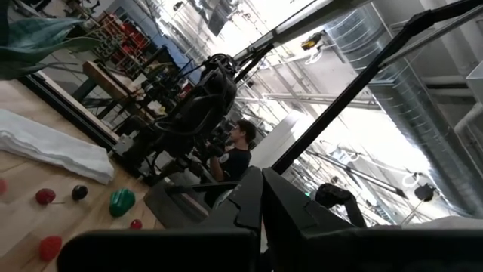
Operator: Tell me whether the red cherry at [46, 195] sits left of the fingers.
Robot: Yes.
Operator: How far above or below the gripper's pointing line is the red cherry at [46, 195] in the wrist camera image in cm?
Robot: Down: 15.5 centimetres.
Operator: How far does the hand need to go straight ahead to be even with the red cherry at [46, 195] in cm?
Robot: 22.3 centimetres.
